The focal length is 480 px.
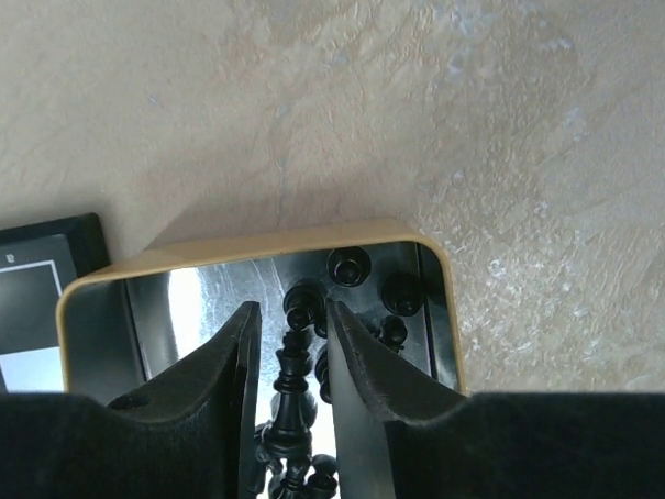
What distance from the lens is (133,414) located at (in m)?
0.06

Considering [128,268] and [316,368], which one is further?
[316,368]

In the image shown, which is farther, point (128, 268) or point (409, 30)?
point (409, 30)

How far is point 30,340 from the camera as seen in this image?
17.0 centimetres

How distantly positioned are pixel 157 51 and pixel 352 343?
132 mm

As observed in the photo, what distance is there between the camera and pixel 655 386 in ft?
0.61

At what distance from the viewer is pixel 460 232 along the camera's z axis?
0.18m

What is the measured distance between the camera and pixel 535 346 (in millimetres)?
184

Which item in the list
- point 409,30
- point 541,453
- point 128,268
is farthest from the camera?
point 409,30

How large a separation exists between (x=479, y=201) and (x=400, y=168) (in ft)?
0.10

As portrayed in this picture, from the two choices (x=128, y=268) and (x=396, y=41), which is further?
(x=396, y=41)

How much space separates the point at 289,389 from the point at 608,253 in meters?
0.13

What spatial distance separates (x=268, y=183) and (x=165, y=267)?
0.06m

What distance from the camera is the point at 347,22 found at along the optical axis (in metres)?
0.17

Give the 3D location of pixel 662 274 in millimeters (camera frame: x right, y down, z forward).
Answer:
(119, 9, 179)

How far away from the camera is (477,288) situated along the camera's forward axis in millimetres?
181

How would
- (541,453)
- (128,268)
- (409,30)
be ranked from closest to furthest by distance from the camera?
(541,453) → (128,268) → (409,30)

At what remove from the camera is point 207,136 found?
17.4 cm

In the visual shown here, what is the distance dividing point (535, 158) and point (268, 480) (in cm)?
15.8

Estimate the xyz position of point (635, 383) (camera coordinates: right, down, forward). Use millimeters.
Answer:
(114, 50, 186)

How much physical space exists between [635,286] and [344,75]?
5.12 inches

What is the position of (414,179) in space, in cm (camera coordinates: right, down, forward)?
(2.9, -2.5, 17.5)

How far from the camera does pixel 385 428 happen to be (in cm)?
5.3
